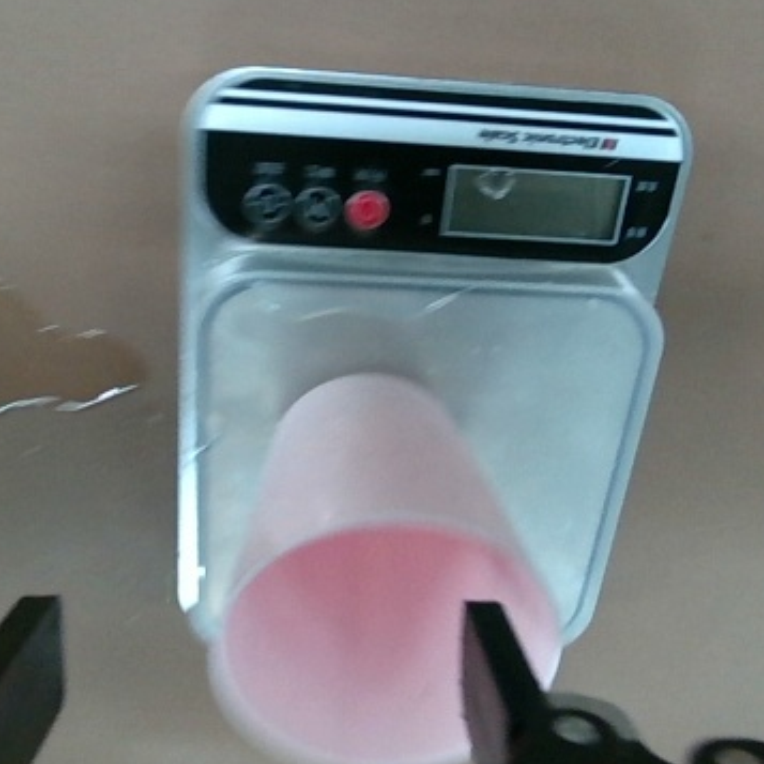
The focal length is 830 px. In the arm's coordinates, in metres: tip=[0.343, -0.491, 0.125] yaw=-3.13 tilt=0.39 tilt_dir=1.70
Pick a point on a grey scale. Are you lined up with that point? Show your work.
Grey scale: pixel (268, 352)
Where the gripper would land: (262, 537)
Offset right in the picture ≈ 0.002 m
Offset up in the picture ≈ 0.004 m
Picture right, in the arm's axes = (cos(yaw), sin(yaw)) = (cos(-3.13), sin(-3.13)) = (-1.000, -0.012)
Picture up, in the arm's axes = (-sin(yaw), cos(yaw)) = (0.012, -1.000)
Move = offset right * picture right + offset up * picture up = 0.002 * (-1.000, -0.012) + 0.004 * (0.012, -1.000) = (-0.002, -0.004) m
Goal = tip + move = (0.343, -0.491) + (-0.002, -0.004) = (0.341, -0.495) m
Distance to move = sqrt((-0.002)^2 + (-0.004)^2) = 0.004 m
Lined up (within 0.02 m)? 0.004 < 0.02, so yes
